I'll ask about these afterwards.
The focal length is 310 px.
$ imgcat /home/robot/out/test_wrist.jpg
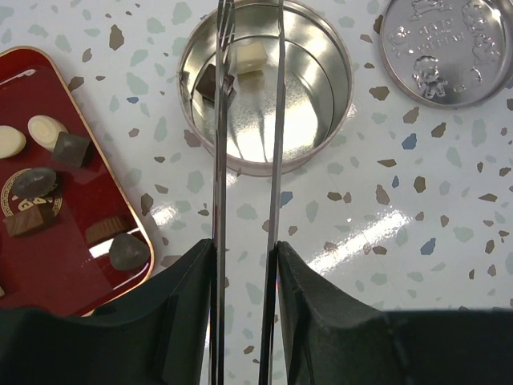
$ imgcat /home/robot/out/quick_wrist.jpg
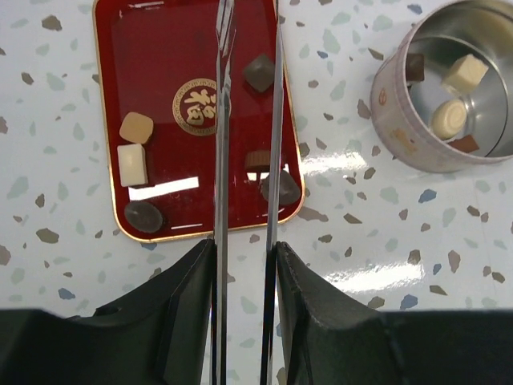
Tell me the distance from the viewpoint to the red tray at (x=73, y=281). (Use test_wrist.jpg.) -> Around 28.1 centimetres.
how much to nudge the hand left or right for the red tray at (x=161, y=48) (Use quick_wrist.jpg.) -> Around 8.7 centimetres to the left.
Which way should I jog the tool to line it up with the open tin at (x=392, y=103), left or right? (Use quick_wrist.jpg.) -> Right, as far as I can tell.
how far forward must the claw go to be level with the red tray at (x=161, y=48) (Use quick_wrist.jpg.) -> Estimated 22.4 centimetres.
